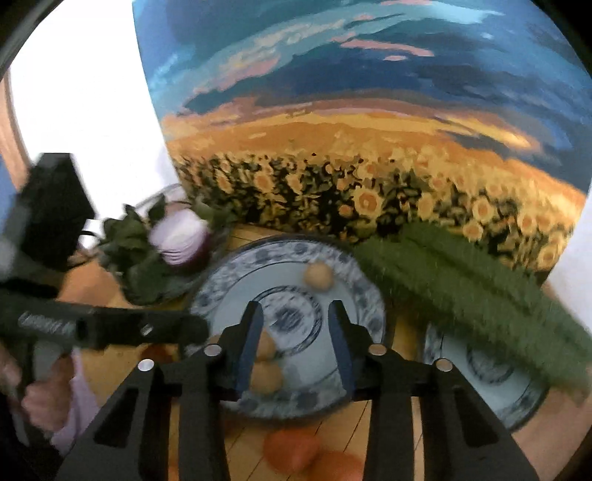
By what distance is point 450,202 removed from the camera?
150 mm

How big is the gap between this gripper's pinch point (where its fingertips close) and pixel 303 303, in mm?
57

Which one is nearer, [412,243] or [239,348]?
[239,348]

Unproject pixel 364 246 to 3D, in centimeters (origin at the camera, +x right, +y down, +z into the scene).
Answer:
(4.9, -0.1, 15.9)

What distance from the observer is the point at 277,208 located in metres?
0.249

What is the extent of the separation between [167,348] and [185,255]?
9.1cm

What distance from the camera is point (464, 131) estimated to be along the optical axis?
110 millimetres

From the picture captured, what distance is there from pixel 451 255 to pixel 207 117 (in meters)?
0.261

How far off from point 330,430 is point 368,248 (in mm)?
130

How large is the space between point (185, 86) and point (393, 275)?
10.68 inches

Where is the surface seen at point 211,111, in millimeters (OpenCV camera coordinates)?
(-89, -142, 195)

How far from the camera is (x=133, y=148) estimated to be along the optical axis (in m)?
0.323

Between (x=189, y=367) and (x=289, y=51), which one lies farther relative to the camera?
(x=289, y=51)

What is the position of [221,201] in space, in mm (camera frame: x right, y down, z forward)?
(-100, -61, 287)

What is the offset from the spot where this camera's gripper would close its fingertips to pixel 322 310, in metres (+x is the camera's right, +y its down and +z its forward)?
(0.020, 0.013, 0.048)

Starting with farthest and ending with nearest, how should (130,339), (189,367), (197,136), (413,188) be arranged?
(197,136) → (413,188) → (130,339) → (189,367)

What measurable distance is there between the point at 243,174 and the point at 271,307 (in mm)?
145

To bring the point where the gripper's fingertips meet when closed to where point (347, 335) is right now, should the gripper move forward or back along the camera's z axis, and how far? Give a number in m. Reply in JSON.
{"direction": "back", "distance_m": 0.041}

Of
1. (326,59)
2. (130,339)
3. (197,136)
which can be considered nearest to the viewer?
(130,339)

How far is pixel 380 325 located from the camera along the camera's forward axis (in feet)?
0.489

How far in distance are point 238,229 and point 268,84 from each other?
0.596 ft

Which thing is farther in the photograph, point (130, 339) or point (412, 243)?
point (412, 243)

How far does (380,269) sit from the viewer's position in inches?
5.59

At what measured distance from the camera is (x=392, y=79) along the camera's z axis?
11.2 centimetres

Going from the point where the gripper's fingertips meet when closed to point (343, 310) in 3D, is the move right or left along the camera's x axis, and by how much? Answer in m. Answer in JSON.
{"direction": "right", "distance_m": 0.022}

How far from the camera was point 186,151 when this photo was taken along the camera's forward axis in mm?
254

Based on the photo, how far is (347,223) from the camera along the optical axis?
0.712 feet
